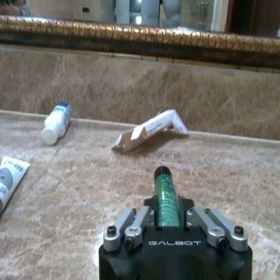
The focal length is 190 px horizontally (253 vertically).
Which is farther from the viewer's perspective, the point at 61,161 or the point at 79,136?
the point at 79,136

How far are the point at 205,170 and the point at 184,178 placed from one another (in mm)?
47

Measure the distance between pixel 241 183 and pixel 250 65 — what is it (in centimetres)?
24.4

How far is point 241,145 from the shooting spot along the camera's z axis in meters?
0.416

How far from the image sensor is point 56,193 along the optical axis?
257 millimetres

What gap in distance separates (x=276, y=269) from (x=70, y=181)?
259mm

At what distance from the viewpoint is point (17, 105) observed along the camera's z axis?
1.755ft

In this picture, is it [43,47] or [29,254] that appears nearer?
[29,254]

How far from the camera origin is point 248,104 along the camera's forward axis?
1.424 ft

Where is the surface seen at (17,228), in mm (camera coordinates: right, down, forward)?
(-126, 68, 206)

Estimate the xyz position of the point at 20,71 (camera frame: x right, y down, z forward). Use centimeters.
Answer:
(-30.0, -13.0, 51.2)

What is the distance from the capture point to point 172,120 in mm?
416

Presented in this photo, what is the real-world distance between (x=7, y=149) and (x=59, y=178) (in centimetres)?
13.7

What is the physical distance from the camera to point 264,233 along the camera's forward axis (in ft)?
0.654

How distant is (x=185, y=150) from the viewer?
0.380 meters

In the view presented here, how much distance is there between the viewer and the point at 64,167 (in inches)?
12.21

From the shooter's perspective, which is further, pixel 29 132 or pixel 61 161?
pixel 29 132

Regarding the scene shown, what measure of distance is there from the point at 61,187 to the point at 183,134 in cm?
28.4

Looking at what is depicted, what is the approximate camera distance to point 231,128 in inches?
17.83

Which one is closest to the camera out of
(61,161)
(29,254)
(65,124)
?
(29,254)

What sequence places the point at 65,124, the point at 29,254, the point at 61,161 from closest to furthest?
1. the point at 29,254
2. the point at 61,161
3. the point at 65,124

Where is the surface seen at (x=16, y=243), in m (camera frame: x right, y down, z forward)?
(-0.118, 0.074, 0.191)

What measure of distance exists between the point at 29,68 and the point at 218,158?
482mm
